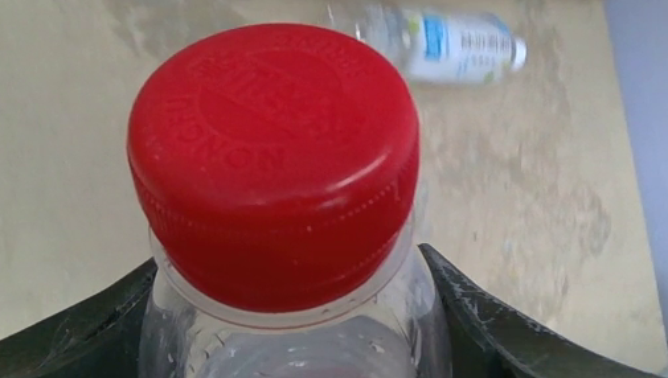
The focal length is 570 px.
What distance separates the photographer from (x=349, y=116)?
8.1 centimetres

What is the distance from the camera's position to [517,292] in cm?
56.4

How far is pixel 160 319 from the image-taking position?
10.8cm

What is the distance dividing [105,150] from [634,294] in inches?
23.69

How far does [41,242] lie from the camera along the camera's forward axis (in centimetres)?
34.6

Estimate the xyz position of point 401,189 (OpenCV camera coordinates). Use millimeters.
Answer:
(10, 0, 83)

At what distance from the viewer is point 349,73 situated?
8.7 cm

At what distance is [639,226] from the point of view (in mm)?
687

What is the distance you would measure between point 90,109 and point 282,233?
1.084 feet

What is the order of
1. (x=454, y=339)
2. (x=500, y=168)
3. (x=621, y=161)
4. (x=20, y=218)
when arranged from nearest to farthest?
(x=454, y=339) → (x=20, y=218) → (x=500, y=168) → (x=621, y=161)

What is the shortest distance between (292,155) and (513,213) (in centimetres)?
52.5

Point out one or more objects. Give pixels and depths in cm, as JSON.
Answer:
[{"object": "red cap", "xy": [274, 156], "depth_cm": 7.7}]

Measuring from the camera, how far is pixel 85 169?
362 mm

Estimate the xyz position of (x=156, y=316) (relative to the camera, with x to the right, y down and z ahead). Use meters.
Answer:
(-0.033, 0.023, 0.106)

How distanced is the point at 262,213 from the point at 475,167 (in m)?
0.494

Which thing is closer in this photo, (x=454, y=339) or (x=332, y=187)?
(x=332, y=187)

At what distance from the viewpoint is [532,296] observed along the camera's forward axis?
576mm
